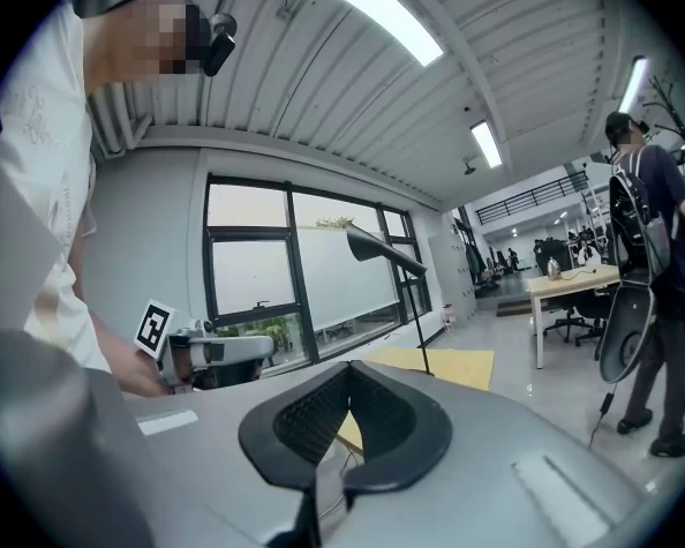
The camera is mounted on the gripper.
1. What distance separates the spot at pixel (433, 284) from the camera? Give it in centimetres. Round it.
about 309 cm
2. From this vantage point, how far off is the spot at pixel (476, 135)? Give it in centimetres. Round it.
about 133 cm
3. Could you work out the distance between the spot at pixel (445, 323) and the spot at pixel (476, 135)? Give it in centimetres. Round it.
about 286 cm
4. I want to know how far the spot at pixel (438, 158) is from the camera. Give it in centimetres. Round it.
about 224 cm
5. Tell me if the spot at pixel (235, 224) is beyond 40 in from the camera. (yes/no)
yes
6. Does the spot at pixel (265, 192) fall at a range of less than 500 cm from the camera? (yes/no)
yes
